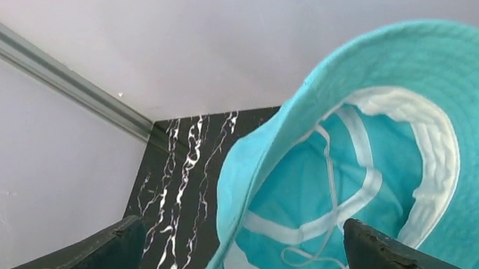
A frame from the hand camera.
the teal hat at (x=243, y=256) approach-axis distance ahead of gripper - 44 millimetres
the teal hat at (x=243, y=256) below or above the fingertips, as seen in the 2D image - below
